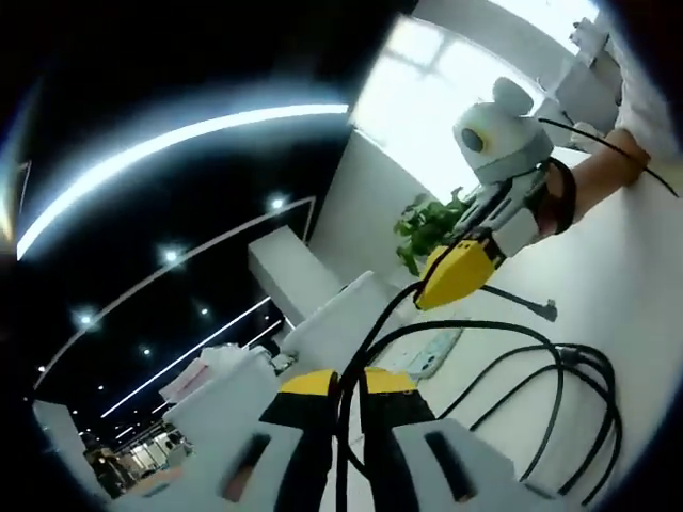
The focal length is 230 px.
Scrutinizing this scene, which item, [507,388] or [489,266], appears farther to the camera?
[507,388]

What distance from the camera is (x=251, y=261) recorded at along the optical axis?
10.878 ft

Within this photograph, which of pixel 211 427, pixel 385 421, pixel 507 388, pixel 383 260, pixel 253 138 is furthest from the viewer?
pixel 383 260

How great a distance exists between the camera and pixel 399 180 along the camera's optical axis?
270.3 centimetres

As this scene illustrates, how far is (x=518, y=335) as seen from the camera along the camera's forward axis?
8.01 inches

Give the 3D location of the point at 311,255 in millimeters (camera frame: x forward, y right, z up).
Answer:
(3325, -570, 68)

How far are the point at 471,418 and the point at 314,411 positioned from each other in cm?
19.3

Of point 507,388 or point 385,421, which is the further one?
point 507,388

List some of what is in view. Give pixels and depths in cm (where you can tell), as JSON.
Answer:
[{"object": "white desktop", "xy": [640, 299]}, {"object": "green plant", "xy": [427, 229], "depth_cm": 79.8}, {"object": "black data cable", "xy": [560, 376]}]

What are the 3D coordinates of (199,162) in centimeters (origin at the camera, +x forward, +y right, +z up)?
(179.9, -156.4, 101.3)

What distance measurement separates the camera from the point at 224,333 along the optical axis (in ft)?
14.758

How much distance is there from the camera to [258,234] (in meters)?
3.545

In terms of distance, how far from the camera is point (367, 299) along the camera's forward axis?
0.776 m

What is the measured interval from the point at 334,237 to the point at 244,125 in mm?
2666

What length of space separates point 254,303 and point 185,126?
4469 mm

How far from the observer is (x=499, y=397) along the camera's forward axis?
0.492 ft

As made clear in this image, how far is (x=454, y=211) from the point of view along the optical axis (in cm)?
76.6

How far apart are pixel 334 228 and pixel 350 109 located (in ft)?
7.001
